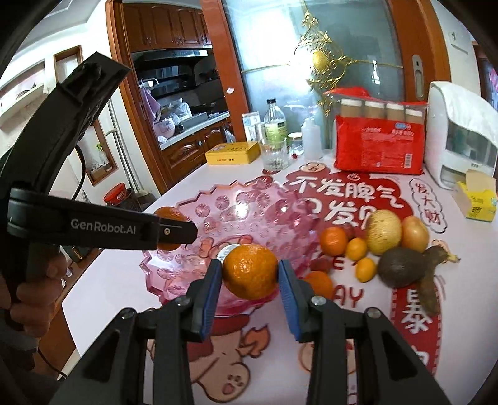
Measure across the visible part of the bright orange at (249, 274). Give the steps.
Actual size ≈ 3.9 cm
Edge pixels: (249, 300), (250, 243)
Size in the image = sqrt((250 - 249)^2 + (300 - 243)^2) = 57 px
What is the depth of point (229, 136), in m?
1.92
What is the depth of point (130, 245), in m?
0.08
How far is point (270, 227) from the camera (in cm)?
33.6
